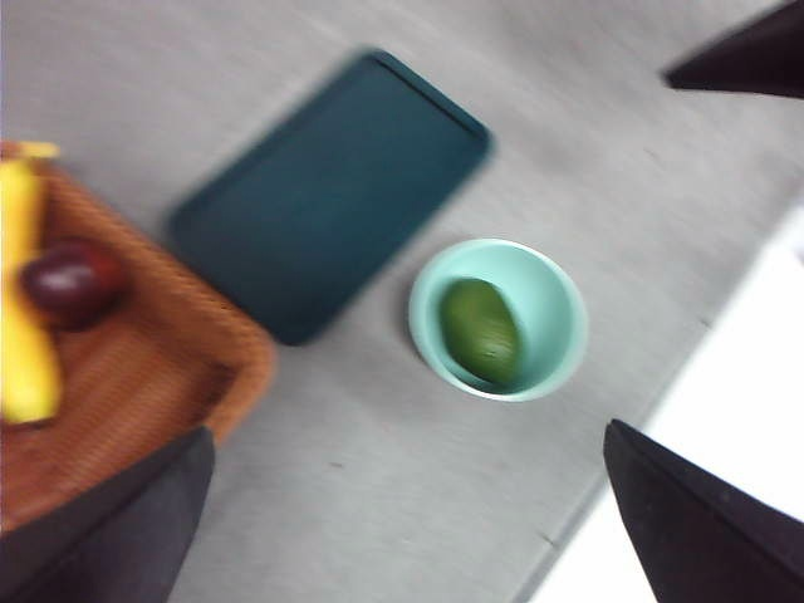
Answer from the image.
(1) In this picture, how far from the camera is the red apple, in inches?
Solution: 15.5
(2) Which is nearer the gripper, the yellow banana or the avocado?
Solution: avocado
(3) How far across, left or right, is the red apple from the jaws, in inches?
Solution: 9.1 to the left
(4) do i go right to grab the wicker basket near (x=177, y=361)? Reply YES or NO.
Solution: NO.
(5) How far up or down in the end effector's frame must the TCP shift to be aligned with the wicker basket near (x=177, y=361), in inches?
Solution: 4.9 down
